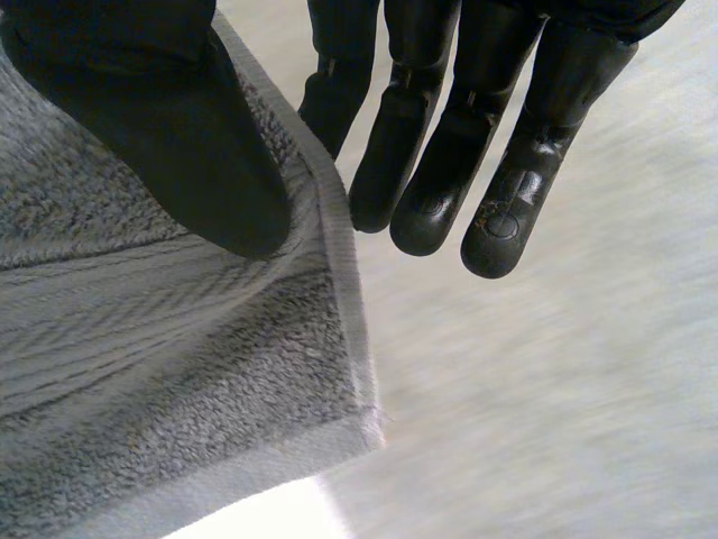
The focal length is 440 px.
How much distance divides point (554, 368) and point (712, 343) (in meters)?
0.163

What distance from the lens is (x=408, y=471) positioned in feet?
1.862

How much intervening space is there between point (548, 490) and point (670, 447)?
14.2cm

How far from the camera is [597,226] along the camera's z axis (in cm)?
50.0

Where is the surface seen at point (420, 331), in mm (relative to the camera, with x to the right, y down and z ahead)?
(82, 83, 558)

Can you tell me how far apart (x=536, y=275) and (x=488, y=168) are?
138 mm

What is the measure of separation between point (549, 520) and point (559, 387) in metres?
0.162

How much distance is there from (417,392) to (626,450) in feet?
0.799

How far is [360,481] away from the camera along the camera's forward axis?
58.5 centimetres

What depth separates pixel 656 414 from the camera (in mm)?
490

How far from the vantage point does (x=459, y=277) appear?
1.780ft

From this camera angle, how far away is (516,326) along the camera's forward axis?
527mm

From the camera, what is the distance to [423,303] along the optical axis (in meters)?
0.555

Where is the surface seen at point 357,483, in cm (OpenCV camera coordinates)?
(0.3, 29.0, 58.7)

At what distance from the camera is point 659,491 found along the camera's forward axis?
1.616 ft

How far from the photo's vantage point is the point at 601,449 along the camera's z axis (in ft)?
1.661

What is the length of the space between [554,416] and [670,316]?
0.169 metres

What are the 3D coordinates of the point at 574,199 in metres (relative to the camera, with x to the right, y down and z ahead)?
(0.252, -0.076, 0.505)
